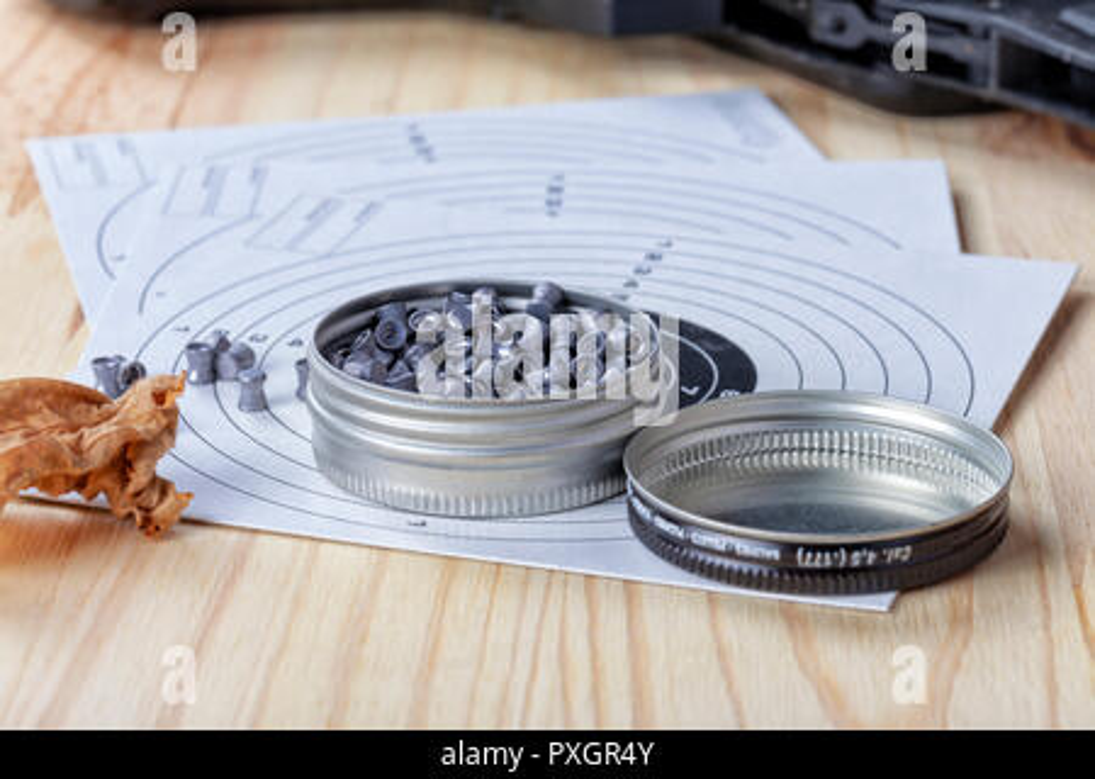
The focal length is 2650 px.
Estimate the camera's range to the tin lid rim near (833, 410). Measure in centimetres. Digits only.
42.3
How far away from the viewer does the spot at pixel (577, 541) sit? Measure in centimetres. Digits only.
40.8
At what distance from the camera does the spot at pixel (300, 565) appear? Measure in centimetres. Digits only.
40.5
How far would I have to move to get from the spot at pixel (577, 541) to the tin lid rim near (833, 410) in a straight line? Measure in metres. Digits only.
0.048
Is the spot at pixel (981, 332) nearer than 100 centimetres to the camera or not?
yes
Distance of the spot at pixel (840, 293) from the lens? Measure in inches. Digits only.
19.5
